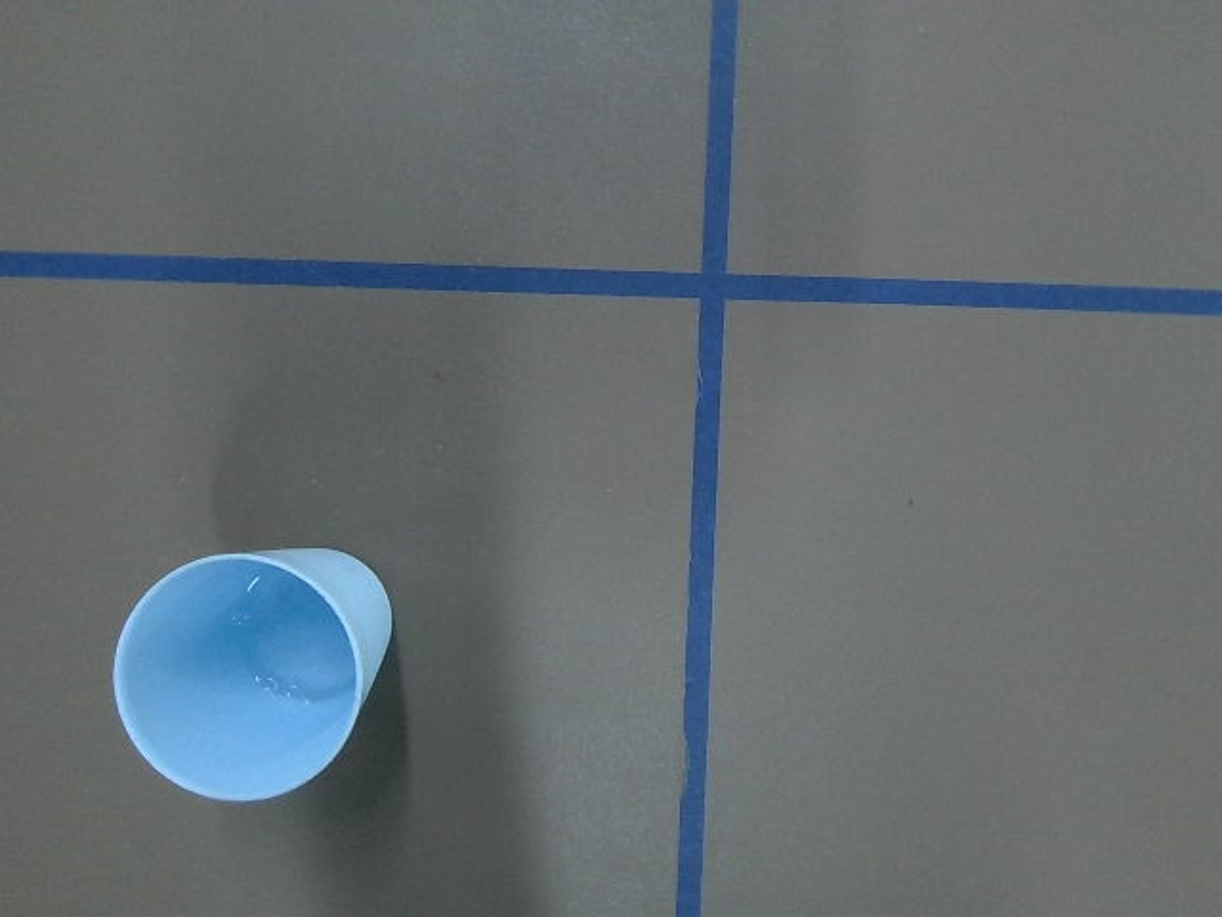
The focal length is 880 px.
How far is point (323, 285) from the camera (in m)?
0.345
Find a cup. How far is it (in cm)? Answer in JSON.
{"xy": [249, 658], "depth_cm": 33.8}
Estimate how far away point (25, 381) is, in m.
0.346
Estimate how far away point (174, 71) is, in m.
0.340
